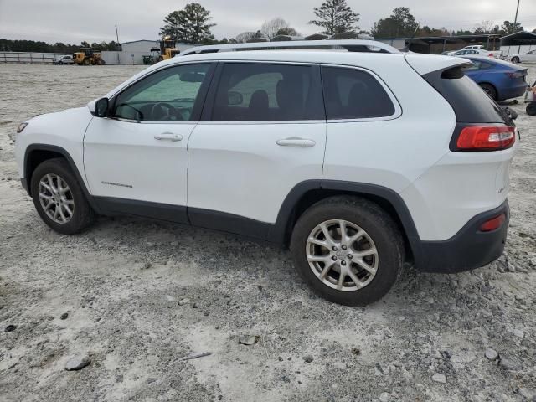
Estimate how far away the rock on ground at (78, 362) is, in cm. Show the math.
Endpoints: (65, 365), (91, 359)
True size ~ 16.1 cm
Size in the image = sqrt((91 - 65)**2 + (365 - 359)**2) = 27 px
Focal length ~ 430 px
Distance = focal length * true size / size in the image = 430 * 16.1 / 27 = 256.4 cm
